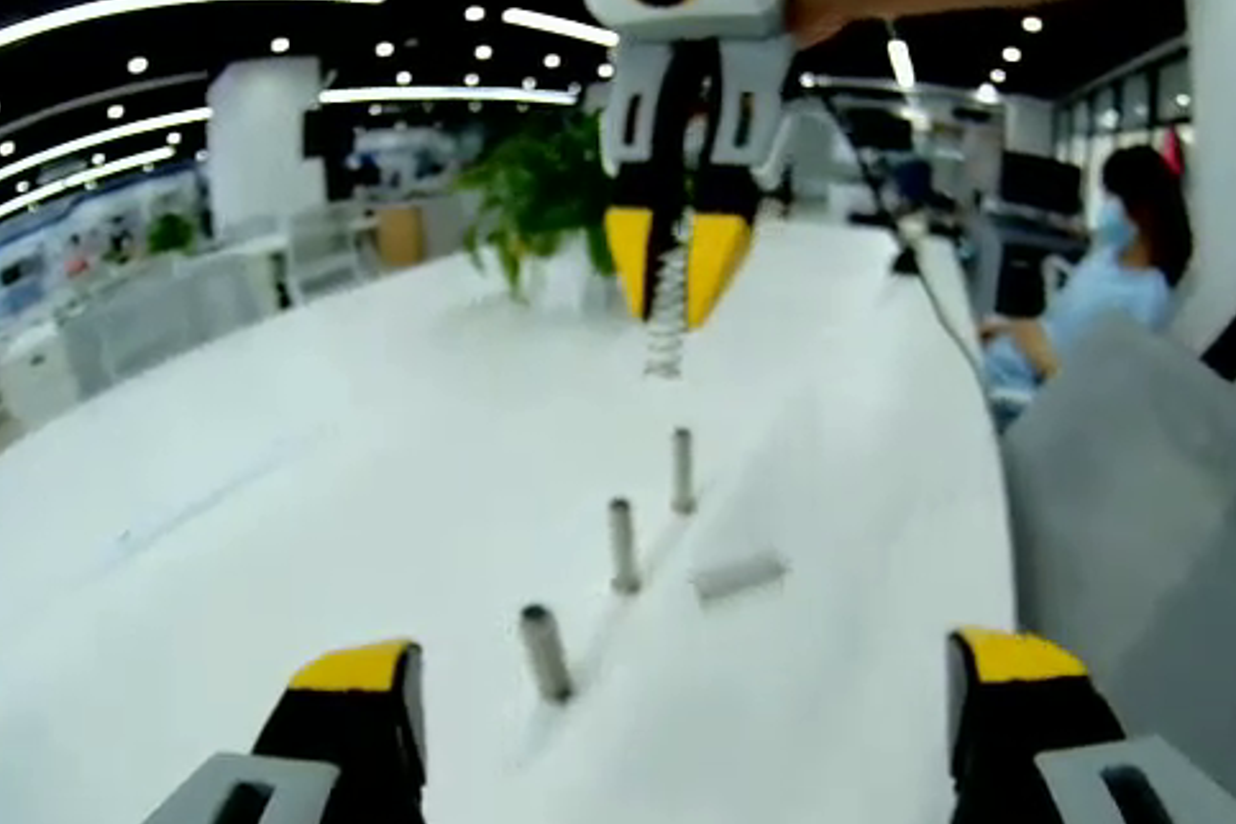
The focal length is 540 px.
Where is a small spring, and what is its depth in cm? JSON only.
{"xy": [666, 326], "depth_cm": 22.2}
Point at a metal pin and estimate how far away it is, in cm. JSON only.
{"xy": [541, 635], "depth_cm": 19.5}
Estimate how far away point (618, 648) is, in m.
0.245
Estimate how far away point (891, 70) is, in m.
4.936
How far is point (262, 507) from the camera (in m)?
0.328
